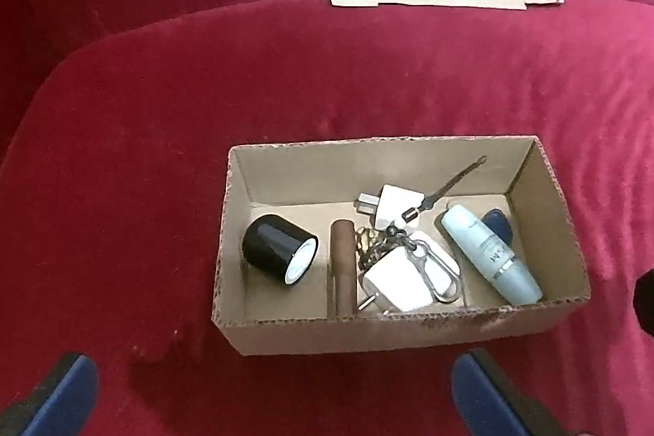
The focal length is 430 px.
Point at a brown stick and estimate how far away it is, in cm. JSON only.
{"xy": [342, 266], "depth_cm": 28.3}
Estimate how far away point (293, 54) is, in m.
0.412
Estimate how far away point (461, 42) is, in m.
0.390
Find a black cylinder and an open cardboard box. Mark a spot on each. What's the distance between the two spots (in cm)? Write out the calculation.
Black cylinder: at (275, 248), depth ≈ 27.3 cm
Open cardboard box: at (391, 332), depth ≈ 22.8 cm
Difference across the image ≈ 7.8 cm
Depth difference = 27.3 - 22.8 = 4.5 cm
Straight-line distance = √(difference across the image² + depth difference²) = √(7.8² + 4.5²) = 9.0 cm
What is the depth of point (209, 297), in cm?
29.9
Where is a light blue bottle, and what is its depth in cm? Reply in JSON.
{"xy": [489, 252], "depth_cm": 25.7}
